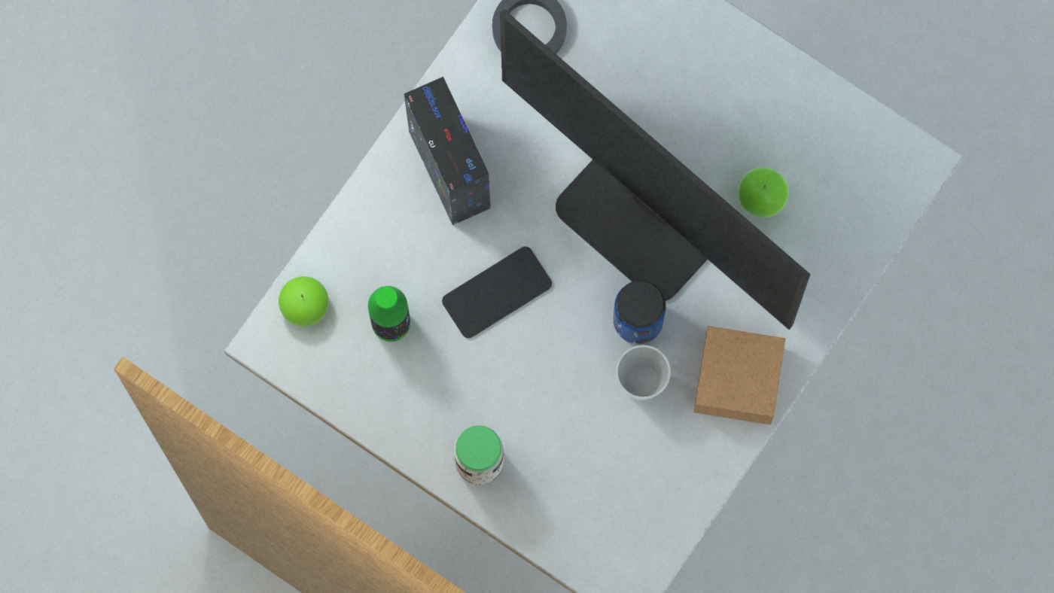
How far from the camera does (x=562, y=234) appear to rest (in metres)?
5.17

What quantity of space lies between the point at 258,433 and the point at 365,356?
91.0 cm

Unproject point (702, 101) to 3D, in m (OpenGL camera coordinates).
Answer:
(0.254, 0.281, -5.207)

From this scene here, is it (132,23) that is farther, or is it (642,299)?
(132,23)

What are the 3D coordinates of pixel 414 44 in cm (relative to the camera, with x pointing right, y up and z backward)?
(-19.2, 43.1, -614.3)

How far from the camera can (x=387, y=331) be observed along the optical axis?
5.06 m

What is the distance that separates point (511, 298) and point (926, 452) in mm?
1126

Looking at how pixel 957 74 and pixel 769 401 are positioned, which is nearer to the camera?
pixel 769 401

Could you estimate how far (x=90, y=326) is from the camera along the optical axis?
6040mm

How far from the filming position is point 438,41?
6144mm

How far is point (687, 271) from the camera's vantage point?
5.14 m

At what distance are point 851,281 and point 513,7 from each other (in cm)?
63.0

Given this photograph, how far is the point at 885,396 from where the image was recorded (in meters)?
6.01

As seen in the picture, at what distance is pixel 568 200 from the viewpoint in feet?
16.95

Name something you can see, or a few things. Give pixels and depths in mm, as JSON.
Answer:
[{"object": "jar", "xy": [479, 454], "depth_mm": 4986}]

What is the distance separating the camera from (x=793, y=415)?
600.6 cm

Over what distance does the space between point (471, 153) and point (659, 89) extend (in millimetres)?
370

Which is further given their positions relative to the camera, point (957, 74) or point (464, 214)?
point (957, 74)
